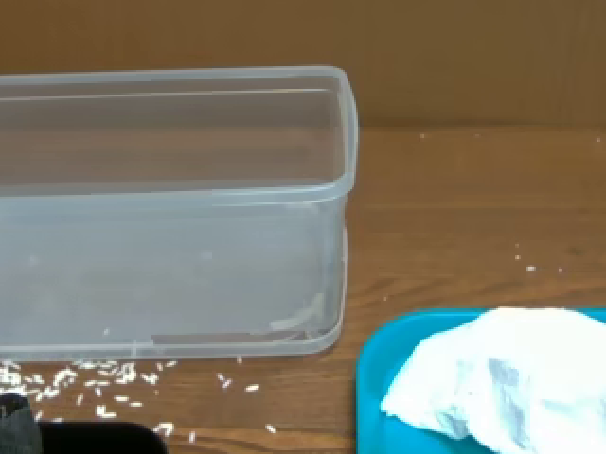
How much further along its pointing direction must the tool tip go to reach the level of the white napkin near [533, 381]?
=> 134 mm
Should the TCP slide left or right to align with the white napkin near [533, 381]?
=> Right
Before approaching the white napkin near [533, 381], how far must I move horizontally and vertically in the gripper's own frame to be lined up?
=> 85 mm right and 109 mm down
